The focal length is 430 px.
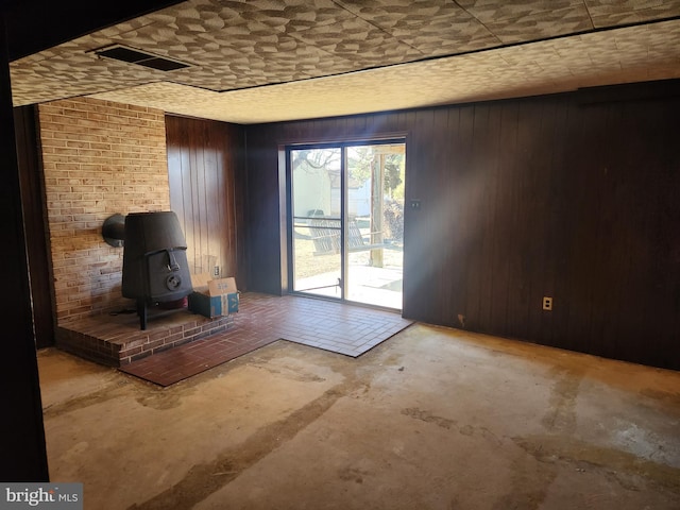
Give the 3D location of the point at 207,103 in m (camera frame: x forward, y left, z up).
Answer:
(4.30, 1.32, 1.51)

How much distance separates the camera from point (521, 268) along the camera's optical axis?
4.18 meters

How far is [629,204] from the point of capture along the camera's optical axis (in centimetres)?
361

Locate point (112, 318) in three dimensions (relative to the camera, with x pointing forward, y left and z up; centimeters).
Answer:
(418, 222, -62)

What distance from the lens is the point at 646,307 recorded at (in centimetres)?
362

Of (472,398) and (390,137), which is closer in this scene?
(472,398)

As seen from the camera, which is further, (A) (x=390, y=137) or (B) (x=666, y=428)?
(A) (x=390, y=137)

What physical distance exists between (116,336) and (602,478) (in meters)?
3.66

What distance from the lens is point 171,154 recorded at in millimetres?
4984

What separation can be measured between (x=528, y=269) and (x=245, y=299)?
3.53 metres

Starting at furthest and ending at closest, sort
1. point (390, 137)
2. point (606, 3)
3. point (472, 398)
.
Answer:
point (390, 137) → point (472, 398) → point (606, 3)

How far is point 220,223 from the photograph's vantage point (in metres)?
5.71

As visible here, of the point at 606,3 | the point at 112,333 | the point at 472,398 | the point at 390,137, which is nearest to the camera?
the point at 606,3

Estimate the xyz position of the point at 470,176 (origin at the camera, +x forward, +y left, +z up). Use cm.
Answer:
(436, -132, 79)

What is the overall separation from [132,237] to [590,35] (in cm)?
372

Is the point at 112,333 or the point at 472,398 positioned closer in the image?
the point at 472,398

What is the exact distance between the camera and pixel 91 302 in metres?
4.24

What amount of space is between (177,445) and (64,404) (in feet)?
3.56

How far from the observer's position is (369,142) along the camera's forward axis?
5.10 m

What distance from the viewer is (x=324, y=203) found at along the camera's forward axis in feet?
18.6

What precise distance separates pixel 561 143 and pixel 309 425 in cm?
321

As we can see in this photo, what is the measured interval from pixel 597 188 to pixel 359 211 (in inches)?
106

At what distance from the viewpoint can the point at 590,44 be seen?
2.42 meters
